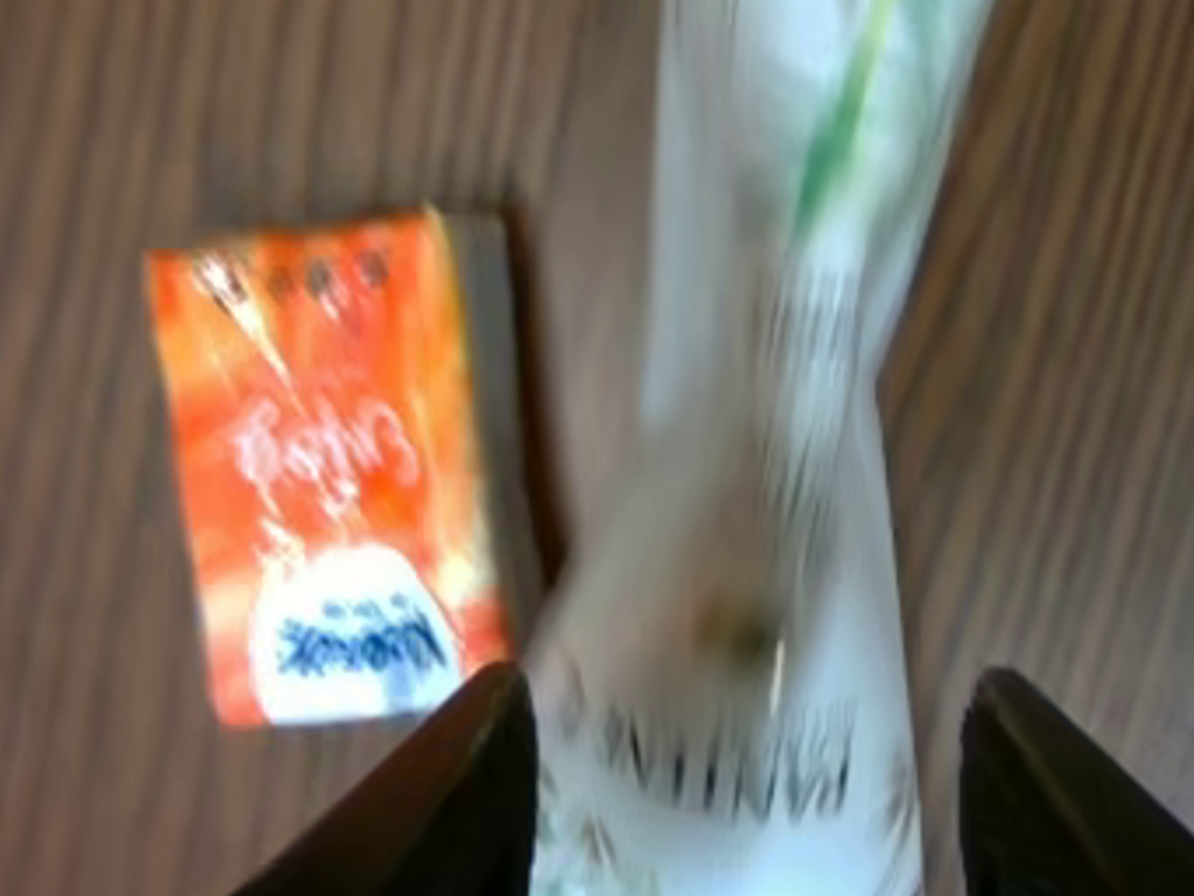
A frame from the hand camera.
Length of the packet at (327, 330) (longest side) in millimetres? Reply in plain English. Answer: Estimated 71 millimetres.
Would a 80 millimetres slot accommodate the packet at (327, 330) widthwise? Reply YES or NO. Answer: YES
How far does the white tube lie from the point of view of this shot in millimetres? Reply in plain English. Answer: Estimated at 154 millimetres.
